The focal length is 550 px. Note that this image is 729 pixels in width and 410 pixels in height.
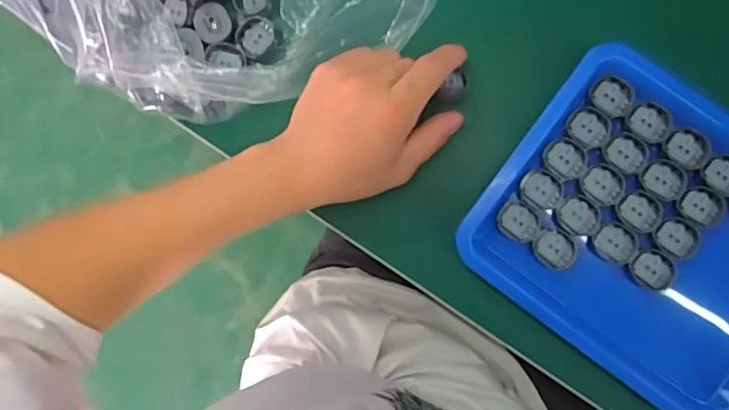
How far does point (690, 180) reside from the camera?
0.348 meters

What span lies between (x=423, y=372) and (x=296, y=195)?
0.208 metres

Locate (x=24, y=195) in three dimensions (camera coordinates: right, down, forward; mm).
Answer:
(-670, -20, 1149)

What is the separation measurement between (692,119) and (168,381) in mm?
1042

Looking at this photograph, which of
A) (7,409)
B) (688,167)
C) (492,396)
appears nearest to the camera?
(7,409)

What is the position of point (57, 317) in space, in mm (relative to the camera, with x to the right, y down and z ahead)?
(-170, 62, 324)

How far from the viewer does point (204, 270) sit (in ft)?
3.610

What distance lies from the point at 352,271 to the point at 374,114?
0.748 feet

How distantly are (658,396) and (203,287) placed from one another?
908 mm

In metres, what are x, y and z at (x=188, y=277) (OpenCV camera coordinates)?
(-0.334, 0.138, 1.094)

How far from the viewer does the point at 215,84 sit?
0.377 metres

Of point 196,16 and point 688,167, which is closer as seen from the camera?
point 688,167

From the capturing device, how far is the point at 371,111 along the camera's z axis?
326 mm

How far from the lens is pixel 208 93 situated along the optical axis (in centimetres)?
37.8

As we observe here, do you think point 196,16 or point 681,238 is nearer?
point 681,238

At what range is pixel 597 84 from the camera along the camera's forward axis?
0.358m

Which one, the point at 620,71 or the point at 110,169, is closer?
the point at 620,71

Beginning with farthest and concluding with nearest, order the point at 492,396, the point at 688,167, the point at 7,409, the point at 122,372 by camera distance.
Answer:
the point at 122,372
the point at 492,396
the point at 688,167
the point at 7,409

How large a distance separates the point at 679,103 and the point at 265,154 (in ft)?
0.870

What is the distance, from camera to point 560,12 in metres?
0.459

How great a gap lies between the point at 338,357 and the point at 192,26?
0.926ft

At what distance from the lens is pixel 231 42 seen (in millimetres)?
394

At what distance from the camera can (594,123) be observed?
0.358 meters
